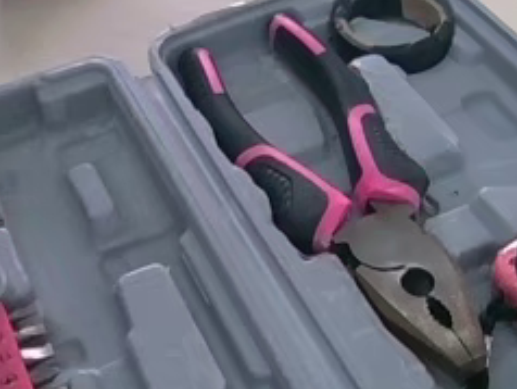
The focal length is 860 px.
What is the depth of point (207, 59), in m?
0.32
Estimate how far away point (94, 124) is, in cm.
30.8
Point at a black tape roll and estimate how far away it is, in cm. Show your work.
Position in the image: (424, 11)
Opposite edges: (338, 0), (450, 46)
Size in pixels = √((450 − 338)² + (46 − 0)²) = 121 px
Actual size ≈ 4.7 cm
Distance from the camera = focal length × actual size ÷ size in pixels = 860 × 4.7 ÷ 121 = 33.4 cm
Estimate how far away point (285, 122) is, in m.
0.30
